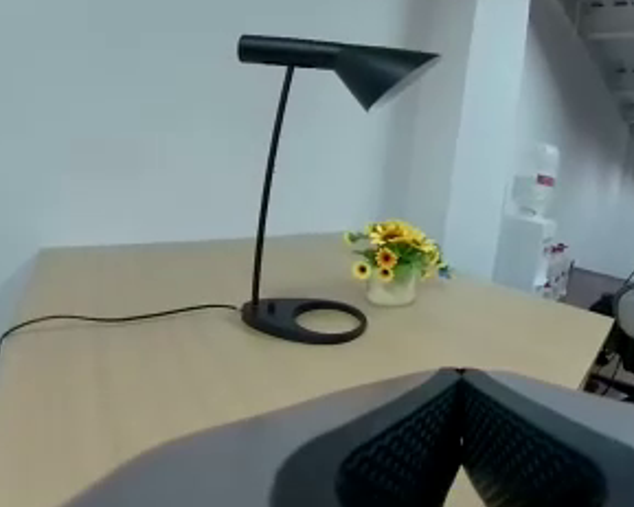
**Estimate the distance from the camera to the lamp at pixel (336, 58). [m] Just the number.**
0.447

